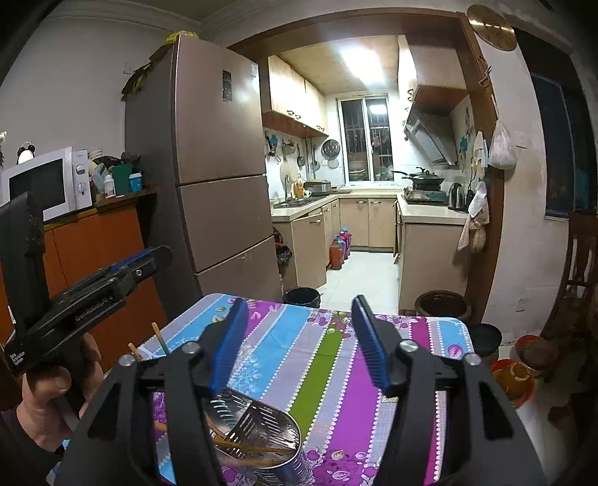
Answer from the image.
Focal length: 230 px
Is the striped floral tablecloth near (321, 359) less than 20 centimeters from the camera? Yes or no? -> No.
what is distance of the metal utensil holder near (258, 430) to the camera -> Depth: 23.6 centimeters.
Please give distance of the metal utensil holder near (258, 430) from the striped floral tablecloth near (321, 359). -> Around 21.6 centimeters.
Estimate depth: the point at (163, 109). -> Close to 69.2 centimeters.
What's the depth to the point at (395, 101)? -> 261.5 centimeters or so.
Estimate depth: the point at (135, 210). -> 79.0 centimeters from the camera.
